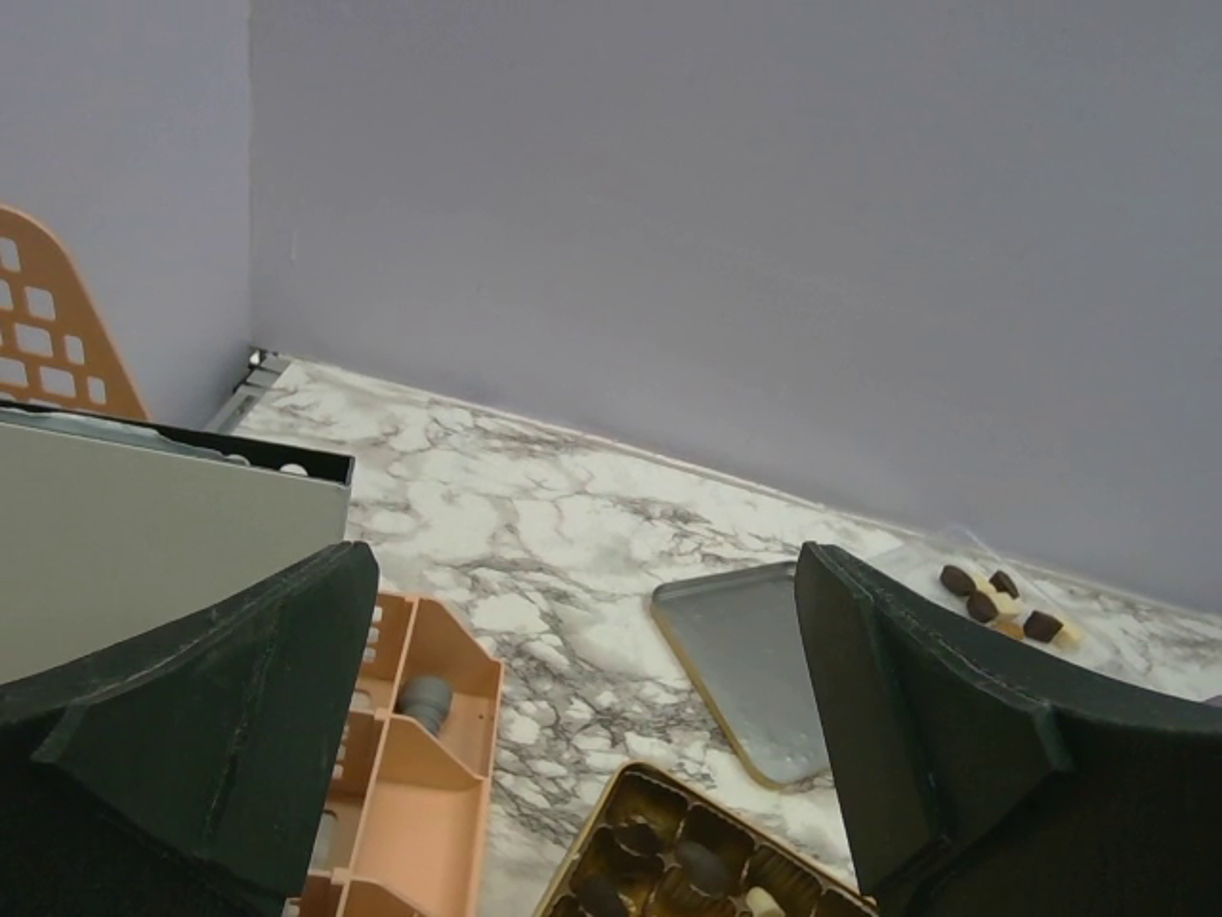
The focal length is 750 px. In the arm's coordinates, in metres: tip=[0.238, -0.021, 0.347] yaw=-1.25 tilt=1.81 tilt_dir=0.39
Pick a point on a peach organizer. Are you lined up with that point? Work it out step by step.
Peach organizer: pixel (411, 784)
Spot straight below the gripper: below the image
Offset right in the image ≈ -0.020 m
Offset up in the image ≈ 0.126 m
Image right, in the arm's axes = (cos(yaw), sin(yaw)) = (cos(-1.25), sin(-1.25)) = (0.315, -0.949)
Image up, in the arm's axes = (-sin(yaw), cos(yaw)) = (0.949, 0.315)
Move = offset right × image right + offset up × image up = -0.020 × (0.315, -0.949) + 0.126 × (0.949, 0.315) = (0.113, 0.059) m
Goal = tip + move = (0.238, -0.021) + (0.113, 0.059) = (0.351, 0.038) m
Distance to move = √(0.113² + 0.059²) = 0.127 m
Lined up (within 0.02 m)? 0.127 ≥ 0.02, so no
